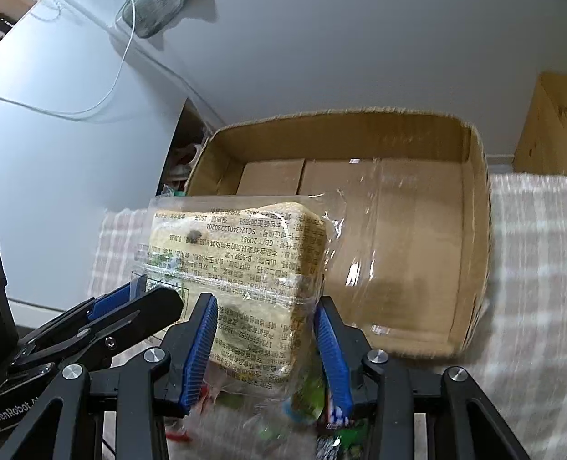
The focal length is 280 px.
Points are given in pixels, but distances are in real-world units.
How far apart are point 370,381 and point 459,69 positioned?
711 millimetres

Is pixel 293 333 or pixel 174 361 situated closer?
pixel 174 361

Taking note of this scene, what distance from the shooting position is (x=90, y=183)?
1.518 ft

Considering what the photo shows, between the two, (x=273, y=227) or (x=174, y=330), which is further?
(x=273, y=227)

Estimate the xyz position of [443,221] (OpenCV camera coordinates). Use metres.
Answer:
(0.134, -0.007, 0.207)

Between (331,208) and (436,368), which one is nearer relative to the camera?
(436,368)

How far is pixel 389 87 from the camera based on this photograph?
604 millimetres

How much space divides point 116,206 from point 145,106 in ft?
0.866

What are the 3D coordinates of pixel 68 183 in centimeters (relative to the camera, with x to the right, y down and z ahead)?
(-40.7, -9.0, 41.5)

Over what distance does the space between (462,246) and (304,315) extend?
163 millimetres

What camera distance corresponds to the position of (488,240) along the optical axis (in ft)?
0.451

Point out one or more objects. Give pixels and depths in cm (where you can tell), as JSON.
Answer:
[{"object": "box", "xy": [420, 235], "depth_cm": 21.3}, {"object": "wooden cabinet", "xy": [557, 130]}]

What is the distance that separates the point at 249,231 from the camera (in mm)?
116

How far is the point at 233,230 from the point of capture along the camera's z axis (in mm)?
120

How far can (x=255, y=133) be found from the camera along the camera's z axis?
26.8 centimetres

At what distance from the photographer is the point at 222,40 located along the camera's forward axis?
519 millimetres

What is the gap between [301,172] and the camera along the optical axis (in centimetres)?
28.4

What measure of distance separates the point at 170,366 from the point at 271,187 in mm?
243
